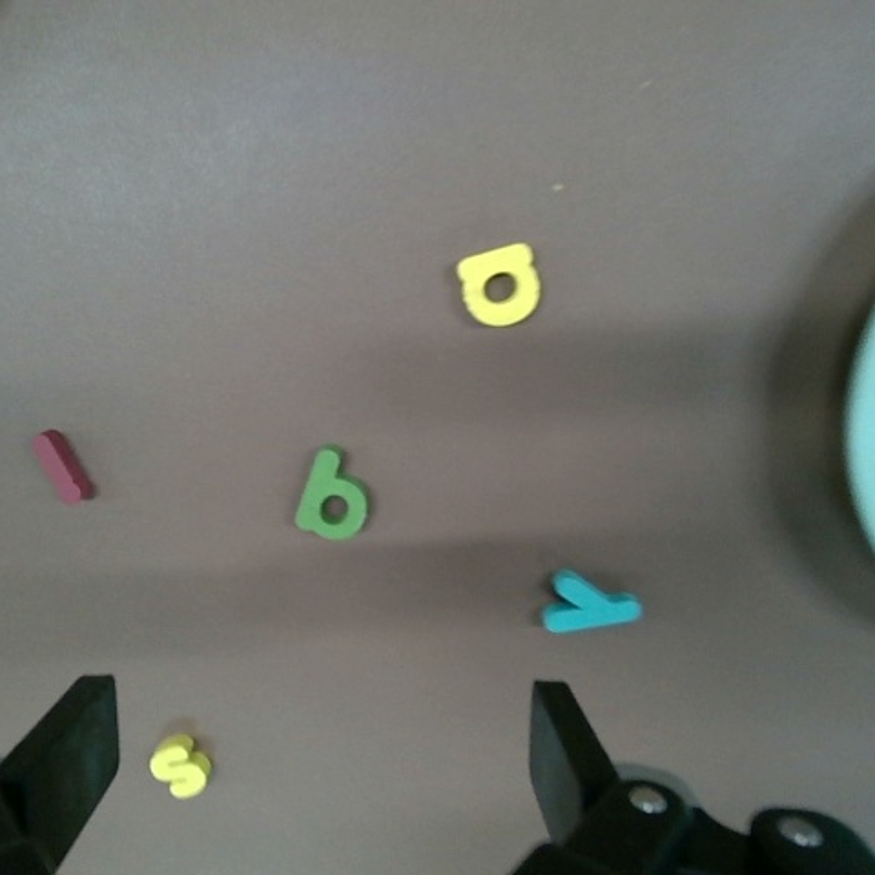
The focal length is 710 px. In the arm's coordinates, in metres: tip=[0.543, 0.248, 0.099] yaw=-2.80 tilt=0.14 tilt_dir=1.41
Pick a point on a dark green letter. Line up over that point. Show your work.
Dark green letter: pixel (332, 494)
Where the gripper would land: (364, 530)
Gap right in the picture ≈ -0.010 m
Gap up in the picture ≈ 0.016 m
Picture right, in the arm's axes = (cos(yaw), sin(yaw)) = (cos(-2.80), sin(-2.80)) = (-0.942, -0.335)
Picture up, in the arm's axes = (-sin(yaw), cos(yaw)) = (0.335, -0.942)
Move = gap right · picture right + gap up · picture up = -0.010 · (-0.942, -0.335) + 0.016 · (0.335, -0.942) = (0.015, -0.012) m
New position = tip + move = (0.543, 0.248) + (0.015, -0.012) = (0.558, 0.236) m
Distance to move = √(0.015² + (-0.012)²) = 0.019 m
Already lined up (within 0.02 m)? 0.019 < 0.02, so yes
